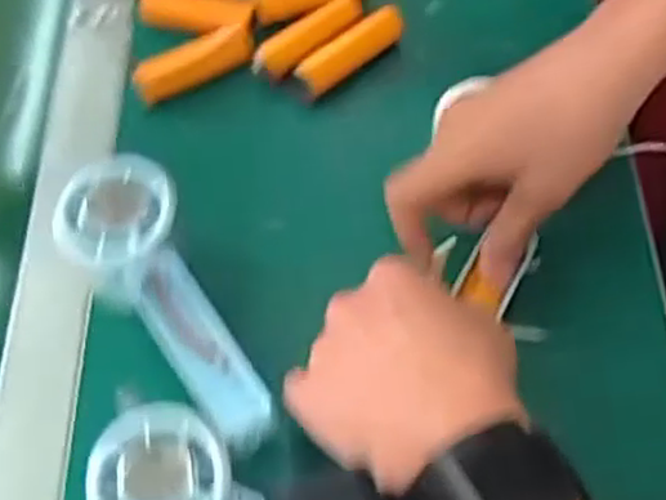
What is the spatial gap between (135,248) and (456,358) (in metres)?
0.174

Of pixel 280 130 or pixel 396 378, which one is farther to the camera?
pixel 280 130

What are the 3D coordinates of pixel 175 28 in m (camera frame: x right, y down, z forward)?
(-0.099, -0.139, 0.548)

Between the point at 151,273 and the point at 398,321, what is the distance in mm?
145

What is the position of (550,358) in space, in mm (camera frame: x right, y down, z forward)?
(108, 54, 435)

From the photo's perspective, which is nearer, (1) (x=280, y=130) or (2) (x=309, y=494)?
(2) (x=309, y=494)

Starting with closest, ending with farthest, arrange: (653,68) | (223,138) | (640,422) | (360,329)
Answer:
(360,329) → (653,68) → (640,422) → (223,138)

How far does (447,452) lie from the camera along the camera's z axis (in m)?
0.271

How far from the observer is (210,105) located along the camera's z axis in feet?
1.697

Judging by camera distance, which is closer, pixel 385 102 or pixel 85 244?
pixel 85 244

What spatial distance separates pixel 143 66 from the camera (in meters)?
0.507

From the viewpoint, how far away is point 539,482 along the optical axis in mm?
264

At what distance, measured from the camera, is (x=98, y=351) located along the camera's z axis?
0.439 metres

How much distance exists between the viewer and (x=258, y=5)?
53.9 centimetres

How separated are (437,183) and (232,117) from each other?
16.1 cm

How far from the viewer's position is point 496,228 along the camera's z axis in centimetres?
40.6

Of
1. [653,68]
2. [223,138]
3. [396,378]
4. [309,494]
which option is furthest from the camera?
[223,138]

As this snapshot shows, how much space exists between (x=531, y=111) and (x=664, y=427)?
0.163 metres

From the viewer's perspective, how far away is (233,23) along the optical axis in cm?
53.3

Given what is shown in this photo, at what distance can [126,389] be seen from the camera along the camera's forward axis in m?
0.432

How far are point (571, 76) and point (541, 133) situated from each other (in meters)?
0.029

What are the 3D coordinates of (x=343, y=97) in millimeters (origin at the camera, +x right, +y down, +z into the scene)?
(6, -93, 530)

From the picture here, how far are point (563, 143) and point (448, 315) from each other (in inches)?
4.22
